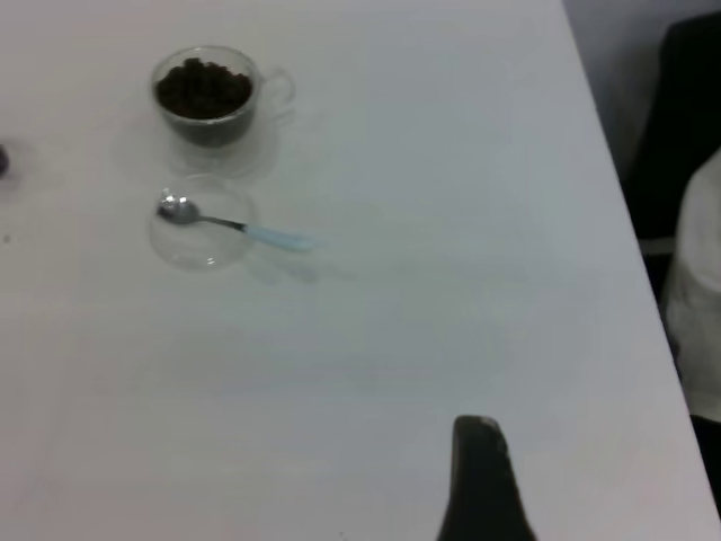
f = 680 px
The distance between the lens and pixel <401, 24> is 68.4 centimetres.
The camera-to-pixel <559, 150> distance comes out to 61.0 centimetres.
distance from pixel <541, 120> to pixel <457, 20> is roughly 14.6 centimetres
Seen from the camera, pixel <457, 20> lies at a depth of 69.1 centimetres.
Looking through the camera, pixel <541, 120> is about 62.7 centimetres away.
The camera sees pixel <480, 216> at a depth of 56.9 centimetres.
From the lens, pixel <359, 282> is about 53.0 centimetres away.
